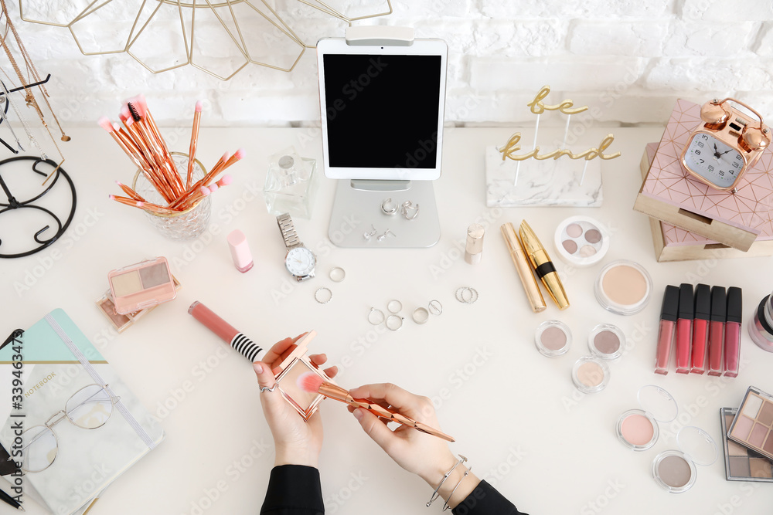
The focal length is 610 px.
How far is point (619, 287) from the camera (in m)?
1.070
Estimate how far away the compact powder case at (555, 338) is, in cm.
103.3
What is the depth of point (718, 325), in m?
1.008
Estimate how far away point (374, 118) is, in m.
1.050
